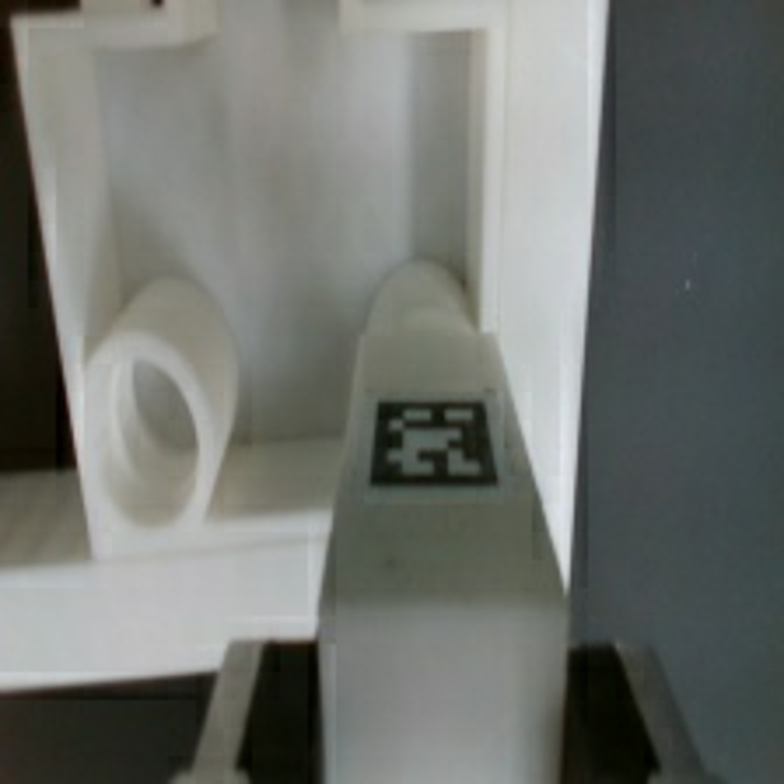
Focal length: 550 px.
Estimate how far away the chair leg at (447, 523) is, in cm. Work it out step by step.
True size: about 2.9 cm
Edge pixels: (334, 523), (544, 523)
Size in the image = 544 - 334 = 210 px
Depth = focal length * true size / size in the image = 550 * 2.9 / 210 = 7.6 cm
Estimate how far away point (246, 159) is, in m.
0.151
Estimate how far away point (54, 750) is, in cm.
19.2
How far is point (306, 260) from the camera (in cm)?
15.8
